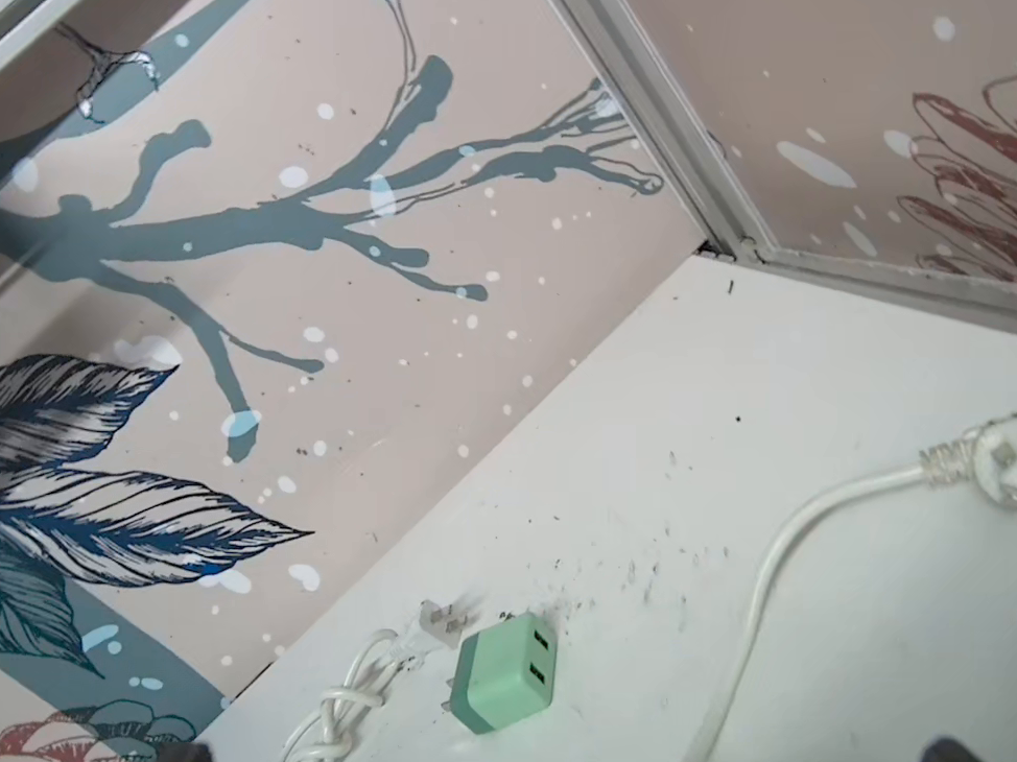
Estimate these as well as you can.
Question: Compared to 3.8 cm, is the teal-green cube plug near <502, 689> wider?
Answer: Yep

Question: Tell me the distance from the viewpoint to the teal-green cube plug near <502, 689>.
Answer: ~33.1 cm

